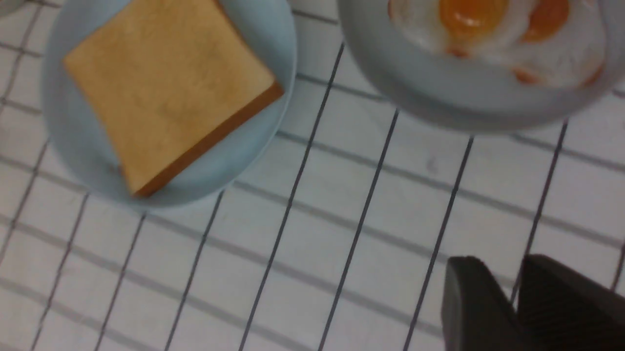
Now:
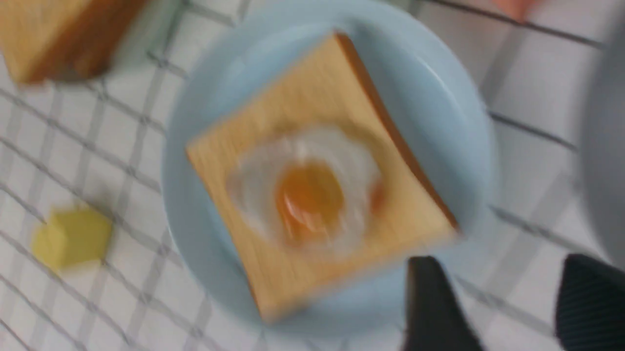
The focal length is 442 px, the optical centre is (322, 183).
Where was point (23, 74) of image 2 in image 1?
out of view
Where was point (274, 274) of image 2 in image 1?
[141, 159]
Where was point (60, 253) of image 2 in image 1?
out of view
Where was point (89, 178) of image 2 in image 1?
out of view
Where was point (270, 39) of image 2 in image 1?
out of view
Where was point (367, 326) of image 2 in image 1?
[220, 195]
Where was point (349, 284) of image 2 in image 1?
[205, 168]
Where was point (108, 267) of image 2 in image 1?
out of view
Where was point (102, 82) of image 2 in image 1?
out of view
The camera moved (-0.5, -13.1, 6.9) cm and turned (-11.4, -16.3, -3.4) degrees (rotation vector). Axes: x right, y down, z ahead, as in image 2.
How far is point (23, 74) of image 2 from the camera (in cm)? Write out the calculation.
Match in image 1: out of view, so can't triangulate
Estimated depth: about 26.2 cm
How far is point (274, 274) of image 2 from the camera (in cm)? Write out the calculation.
Match in image 1: (141, 159)
Lens distortion: small
With the camera's turn undone = (141, 159) rotated by (11.4, 16.3, 3.4) degrees = (277, 66)
Disparity in y = 66 - 274 = -208 px
Pixels from centre = 66 - 183 = -117 px
Depth = (focal length * move down - pixels from centre * move ahead) / disparity = (442 * (-13.1) - (-117) * 6.9) / (-208) = (-5790.2 - (-807.3)) / (-208) = -4982.9 / (-208) = 24.0 cm
